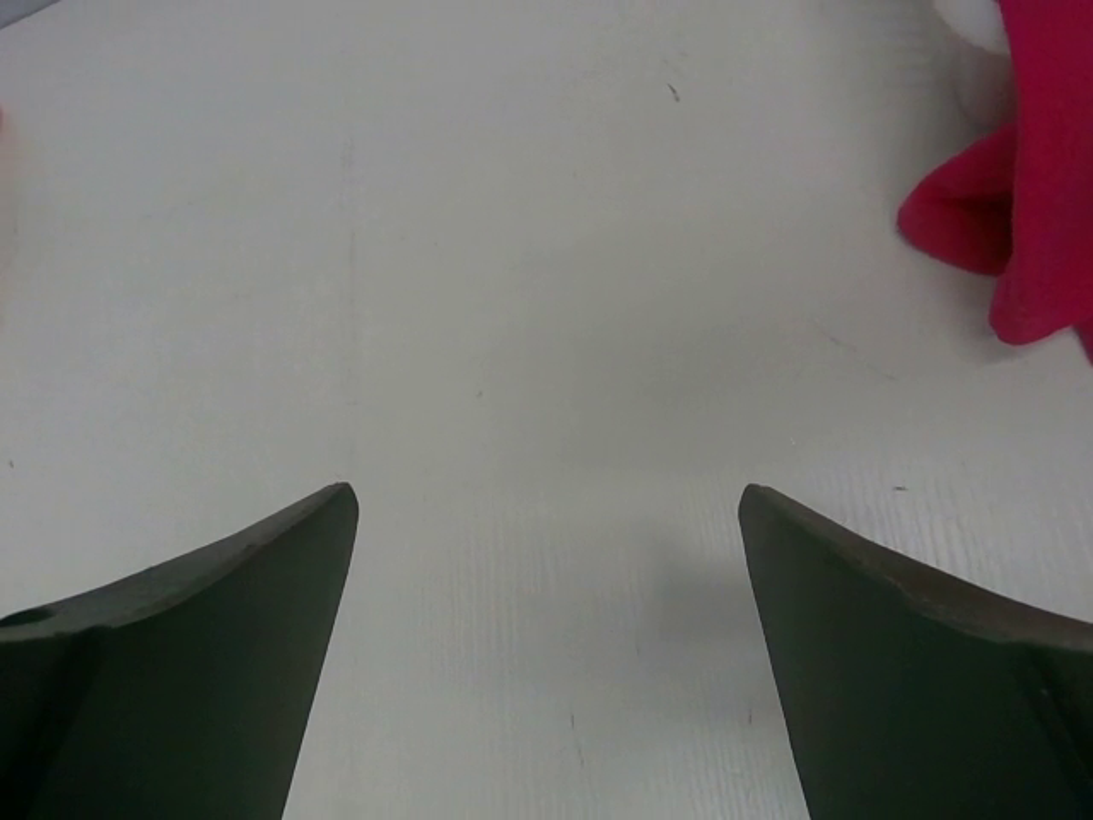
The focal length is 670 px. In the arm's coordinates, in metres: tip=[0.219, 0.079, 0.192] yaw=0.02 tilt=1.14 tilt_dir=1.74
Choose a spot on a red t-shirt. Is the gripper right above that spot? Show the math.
Red t-shirt: at (1020, 180)
Going straight down, the gripper lands at: (672, 539)
Offset right in the image ≈ 0.136 m
Offset up in the image ≈ 0.111 m
Image right, in the arm's axes = (cos(yaw), sin(yaw)) = (cos(0.02), sin(0.02)) = (1.000, 0.020)
Image up, in the arm's axes = (-sin(yaw), cos(yaw)) = (-0.020, 1.000)
Move = offset right * image right + offset up * image up = 0.136 * (1.000, 0.020) + 0.111 * (-0.020, 1.000) = (0.134, 0.114) m
Goal = tip + move = (0.219, 0.079) + (0.134, 0.114) = (0.353, 0.193) m
Distance to move = sqrt(0.134^2 + 0.114^2) = 0.176 m
Lined up (within 0.02 m)? 0.176 >= 0.02, so no
